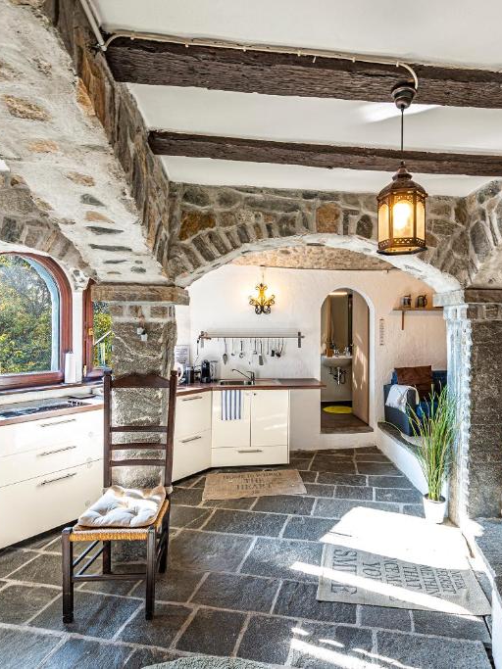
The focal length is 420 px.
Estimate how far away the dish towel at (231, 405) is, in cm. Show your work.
Endpoints: (231, 389), (231, 421)
True span ~ 31.2 cm
Span in pixels = 421 - 389 = 32 px
Depth = focal length * true span / span in pixels = 420 * 31.2 / 32 = 409.5 cm
